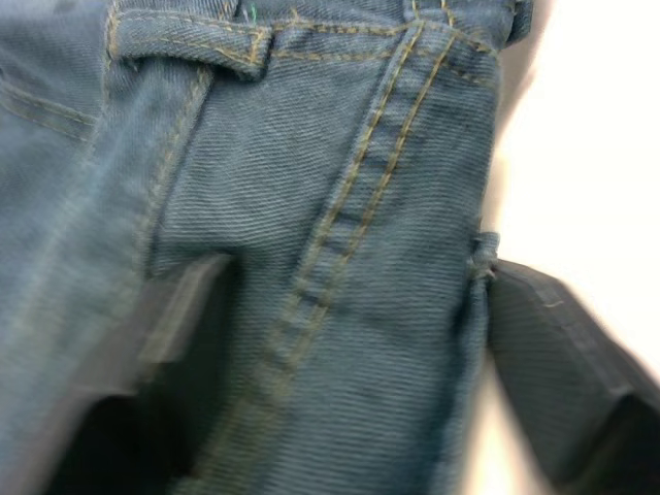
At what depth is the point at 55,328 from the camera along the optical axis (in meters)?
0.092

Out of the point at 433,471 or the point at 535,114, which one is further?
the point at 535,114

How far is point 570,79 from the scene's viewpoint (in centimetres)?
11.5

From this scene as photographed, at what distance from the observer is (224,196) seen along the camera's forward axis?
0.301ft

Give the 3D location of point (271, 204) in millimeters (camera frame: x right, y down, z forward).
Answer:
(-12, -9, 90)

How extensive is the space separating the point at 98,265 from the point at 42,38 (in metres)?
0.080

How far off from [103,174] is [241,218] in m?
0.041

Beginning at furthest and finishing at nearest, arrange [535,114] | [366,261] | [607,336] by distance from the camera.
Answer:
[535,114] > [366,261] > [607,336]

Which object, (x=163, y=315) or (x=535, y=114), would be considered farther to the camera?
(x=535, y=114)

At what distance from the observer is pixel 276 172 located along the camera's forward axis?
91 mm

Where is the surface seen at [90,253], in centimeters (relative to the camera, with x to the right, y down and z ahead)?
(-5.7, 0.2, 9.7)

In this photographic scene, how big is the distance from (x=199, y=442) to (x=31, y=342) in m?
0.050

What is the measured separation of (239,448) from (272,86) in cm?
8.0

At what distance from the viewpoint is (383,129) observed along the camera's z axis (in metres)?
0.088

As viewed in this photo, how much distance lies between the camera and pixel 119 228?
0.097 metres

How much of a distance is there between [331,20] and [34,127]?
3.82 inches

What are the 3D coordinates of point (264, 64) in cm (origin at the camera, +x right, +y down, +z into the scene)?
(-1.5, -4.4, 9.9)

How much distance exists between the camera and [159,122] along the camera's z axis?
0.100 m

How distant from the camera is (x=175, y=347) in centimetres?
6.1

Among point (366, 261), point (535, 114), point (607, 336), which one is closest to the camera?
point (607, 336)

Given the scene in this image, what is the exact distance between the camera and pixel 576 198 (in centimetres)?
10.3

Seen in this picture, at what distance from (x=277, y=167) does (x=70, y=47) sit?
8.0 centimetres
